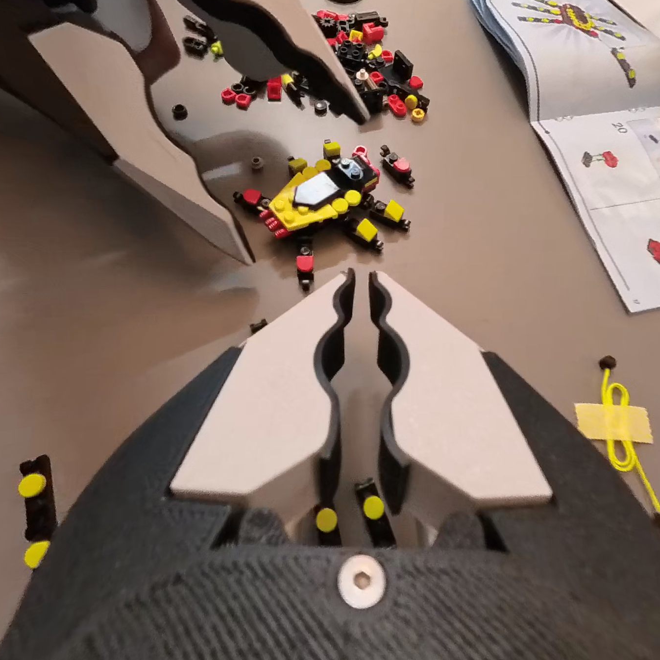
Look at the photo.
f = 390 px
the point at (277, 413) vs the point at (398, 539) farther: The point at (398, 539)
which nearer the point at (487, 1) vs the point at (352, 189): The point at (352, 189)
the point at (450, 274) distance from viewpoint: 199 mm
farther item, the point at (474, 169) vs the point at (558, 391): The point at (474, 169)
